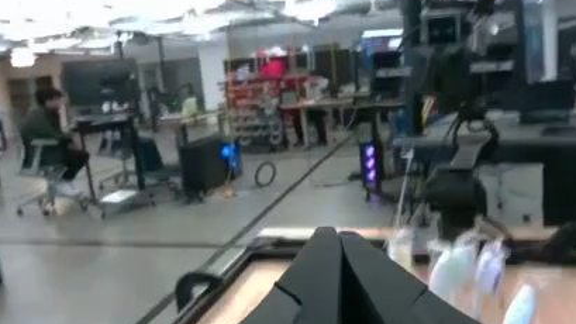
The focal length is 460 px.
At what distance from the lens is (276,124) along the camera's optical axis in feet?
19.158

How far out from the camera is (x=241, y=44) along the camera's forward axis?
5.801 m

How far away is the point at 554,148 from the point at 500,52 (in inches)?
28.09

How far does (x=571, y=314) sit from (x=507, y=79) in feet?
1.152

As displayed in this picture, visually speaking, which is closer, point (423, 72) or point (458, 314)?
point (458, 314)

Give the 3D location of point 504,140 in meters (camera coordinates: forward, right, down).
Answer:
(1.207, 0.580, -0.058)

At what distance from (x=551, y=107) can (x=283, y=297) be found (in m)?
1.595

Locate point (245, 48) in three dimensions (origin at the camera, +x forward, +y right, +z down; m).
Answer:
(5.801, -0.533, -1.431)

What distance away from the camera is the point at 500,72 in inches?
22.45

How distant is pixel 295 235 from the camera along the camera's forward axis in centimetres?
99.1

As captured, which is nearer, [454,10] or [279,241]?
[454,10]

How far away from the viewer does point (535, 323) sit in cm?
62.3

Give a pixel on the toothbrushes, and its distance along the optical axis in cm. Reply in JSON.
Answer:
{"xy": [459, 262], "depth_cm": 34.9}

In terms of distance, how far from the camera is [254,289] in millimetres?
801

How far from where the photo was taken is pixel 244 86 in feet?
19.135

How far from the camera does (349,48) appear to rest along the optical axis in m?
5.599

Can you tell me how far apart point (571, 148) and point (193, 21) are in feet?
17.483

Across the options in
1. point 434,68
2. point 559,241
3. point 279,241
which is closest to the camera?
point 434,68
